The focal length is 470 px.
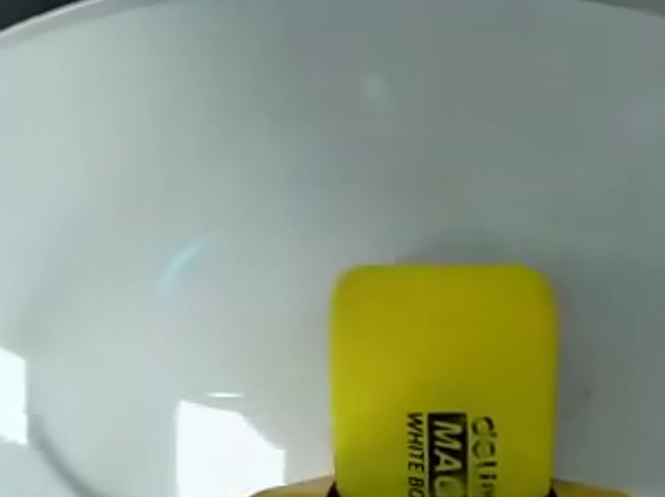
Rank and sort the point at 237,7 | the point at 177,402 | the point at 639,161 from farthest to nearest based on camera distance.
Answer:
the point at 237,7 → the point at 177,402 → the point at 639,161

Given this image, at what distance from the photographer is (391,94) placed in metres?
0.140

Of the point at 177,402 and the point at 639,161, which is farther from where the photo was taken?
the point at 177,402

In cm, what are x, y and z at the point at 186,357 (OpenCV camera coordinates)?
(-4.7, 3.3, 14.1)

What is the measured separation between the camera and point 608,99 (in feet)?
0.404

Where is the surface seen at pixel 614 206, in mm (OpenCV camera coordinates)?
(80, -14, 117)

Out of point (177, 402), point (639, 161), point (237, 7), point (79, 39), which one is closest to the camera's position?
point (639, 161)

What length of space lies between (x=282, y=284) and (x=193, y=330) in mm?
33

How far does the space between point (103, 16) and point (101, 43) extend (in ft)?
0.060

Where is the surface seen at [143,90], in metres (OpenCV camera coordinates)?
(-0.076, -0.061, 0.167)

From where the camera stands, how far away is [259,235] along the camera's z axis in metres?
0.142

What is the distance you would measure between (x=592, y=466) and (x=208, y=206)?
0.140 meters

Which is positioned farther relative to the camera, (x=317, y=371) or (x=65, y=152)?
(x=65, y=152)

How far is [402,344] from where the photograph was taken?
90mm

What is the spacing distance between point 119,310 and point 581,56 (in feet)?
0.574

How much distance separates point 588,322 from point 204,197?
123 millimetres

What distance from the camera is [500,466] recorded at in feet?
0.264

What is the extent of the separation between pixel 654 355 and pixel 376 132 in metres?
0.106

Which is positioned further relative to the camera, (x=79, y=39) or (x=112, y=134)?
(x=79, y=39)

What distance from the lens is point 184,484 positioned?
0.442ft

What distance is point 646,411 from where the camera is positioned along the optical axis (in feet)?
0.344

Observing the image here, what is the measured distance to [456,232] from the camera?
0.419ft

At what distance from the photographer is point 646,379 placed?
0.349ft
